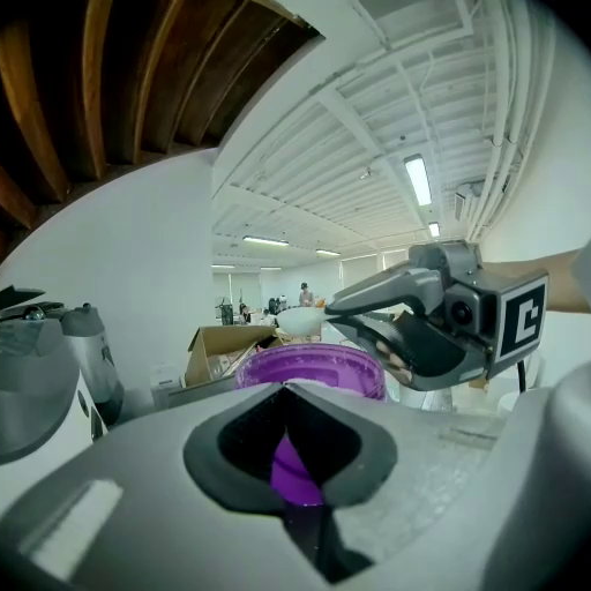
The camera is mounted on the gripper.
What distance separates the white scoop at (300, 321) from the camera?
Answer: ~17.1 cm.
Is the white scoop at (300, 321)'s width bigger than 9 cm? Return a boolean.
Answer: False
